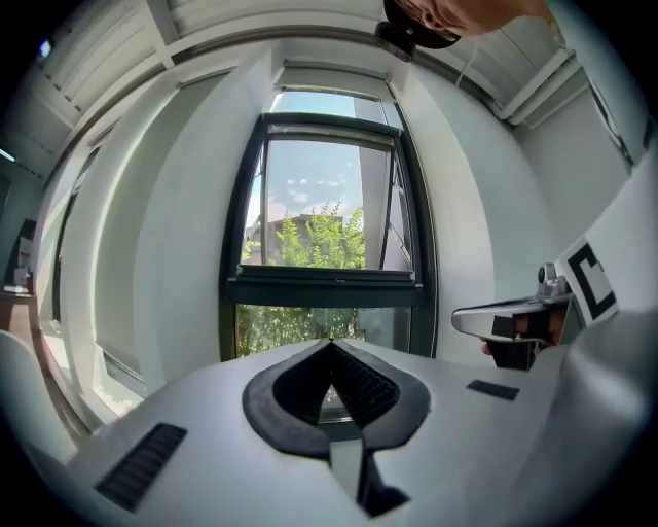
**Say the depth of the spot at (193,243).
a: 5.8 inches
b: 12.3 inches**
b: 12.3 inches

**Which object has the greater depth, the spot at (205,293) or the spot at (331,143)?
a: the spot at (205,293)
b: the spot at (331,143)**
b: the spot at (331,143)

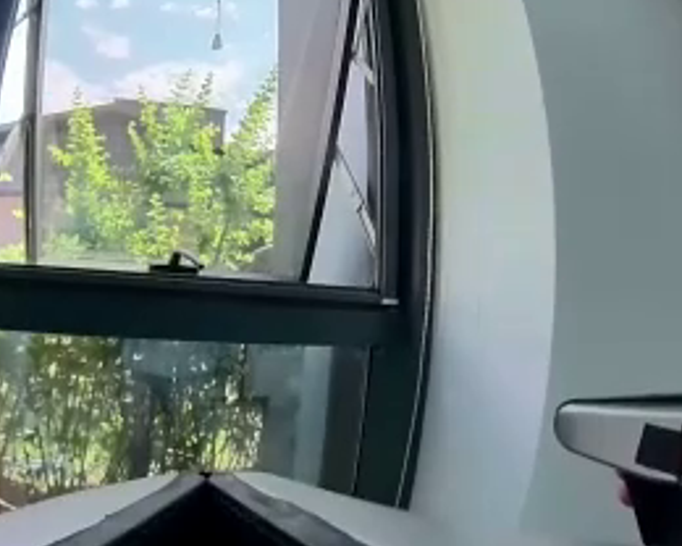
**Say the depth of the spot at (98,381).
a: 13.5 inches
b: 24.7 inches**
b: 24.7 inches

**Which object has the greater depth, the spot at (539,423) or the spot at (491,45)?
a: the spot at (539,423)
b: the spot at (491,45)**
b: the spot at (491,45)

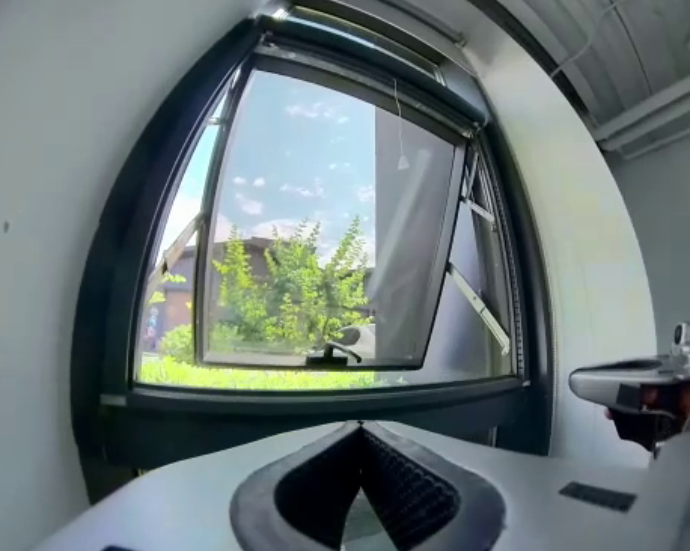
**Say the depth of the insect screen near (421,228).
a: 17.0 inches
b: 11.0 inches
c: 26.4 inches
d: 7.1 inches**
c: 26.4 inches

